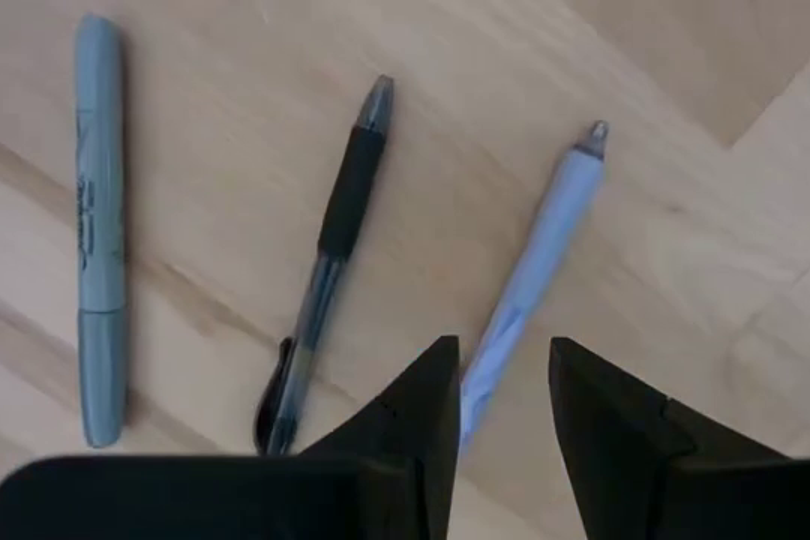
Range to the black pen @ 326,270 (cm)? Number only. 15.5
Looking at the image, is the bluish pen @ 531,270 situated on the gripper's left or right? right
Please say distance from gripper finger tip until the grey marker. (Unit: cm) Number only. 13.2
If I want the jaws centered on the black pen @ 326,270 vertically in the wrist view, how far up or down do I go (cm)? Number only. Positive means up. 0.2
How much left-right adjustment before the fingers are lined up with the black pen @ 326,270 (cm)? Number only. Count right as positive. -5.2
